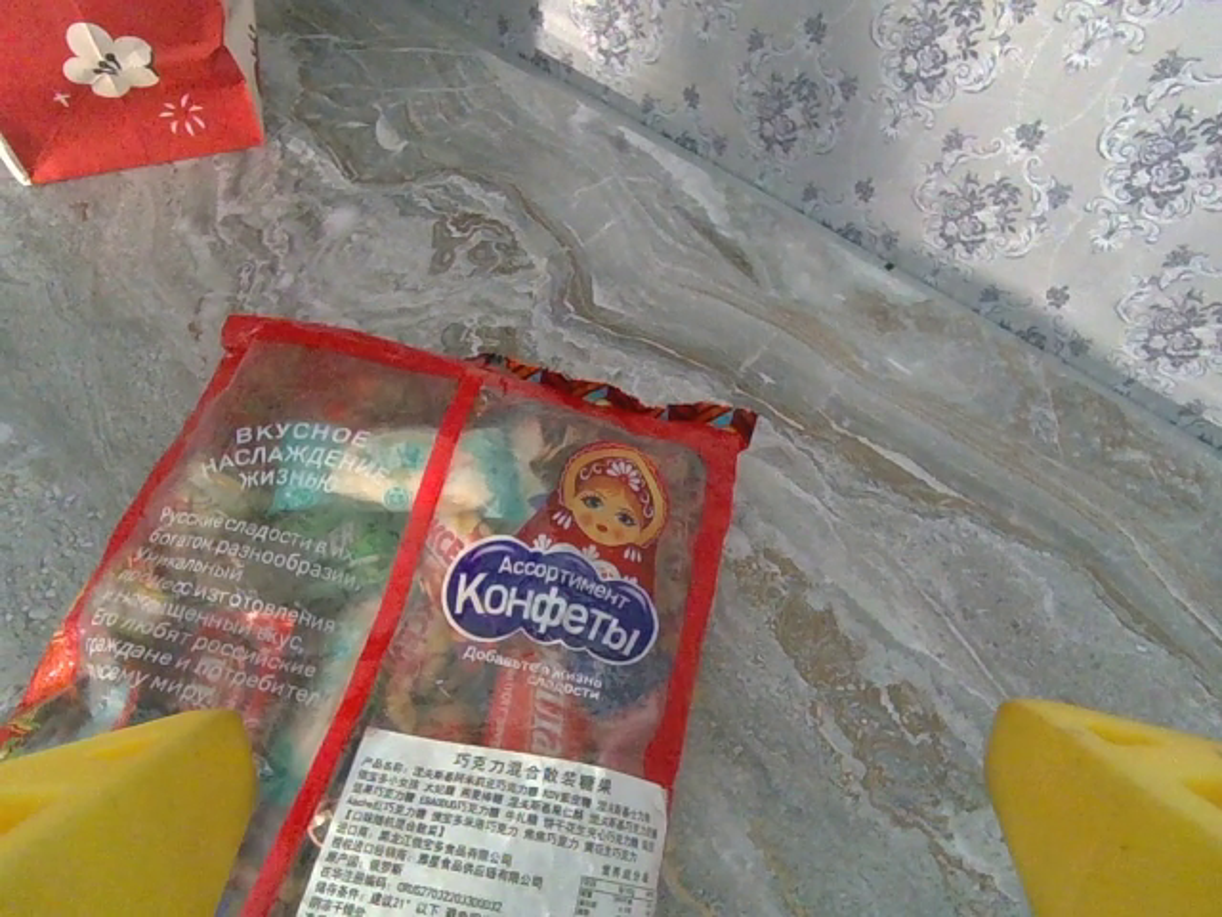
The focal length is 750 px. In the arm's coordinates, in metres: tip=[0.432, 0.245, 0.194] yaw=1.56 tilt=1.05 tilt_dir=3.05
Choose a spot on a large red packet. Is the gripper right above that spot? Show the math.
Large red packet: pixel (499, 633)
Where the gripper would land: (558, 859)
Offset right in the picture ≈ -0.020 m
Offset up in the picture ≈ 0.061 m
Picture right, in the arm's axes = (cos(yaw), sin(yaw)) = (cos(1.56), sin(1.56)) = (0.011, 1.000)
Picture up, in the arm's axes = (-sin(yaw), cos(yaw)) = (-1.000, 0.011)
Move = offset right × picture right + offset up × picture up = -0.020 × (0.011, 1.000) + 0.061 × (-1.000, 0.011) = (-0.061, -0.019) m
Goal = tip + move = (0.432, 0.245) + (-0.061, -0.019) = (0.371, 0.226) m
Distance to move = √((-0.061)² + (-0.019)²) = 0.064 m
Lined up (within 0.02 m)? 0.064 ≥ 0.02, so no
